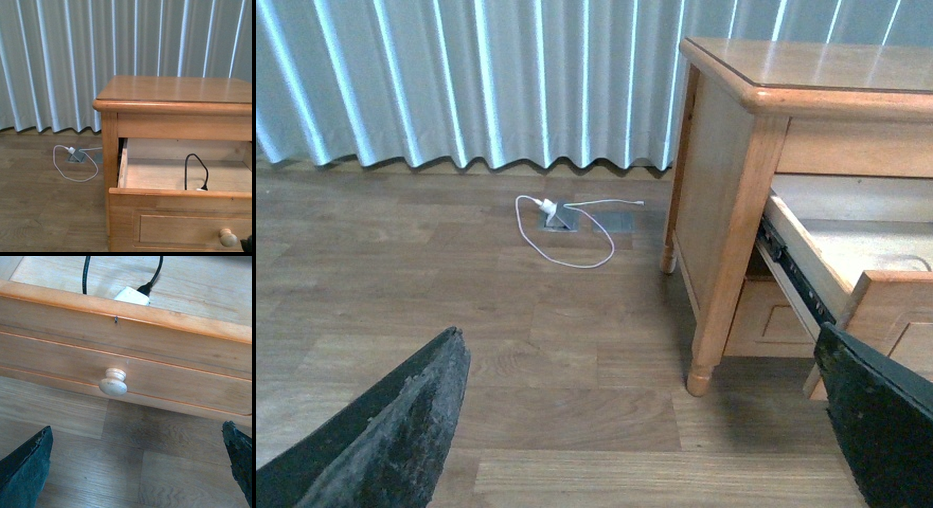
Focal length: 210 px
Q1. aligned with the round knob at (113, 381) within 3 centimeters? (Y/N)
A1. Y

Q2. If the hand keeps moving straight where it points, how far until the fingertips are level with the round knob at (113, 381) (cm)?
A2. 7.6 centimeters

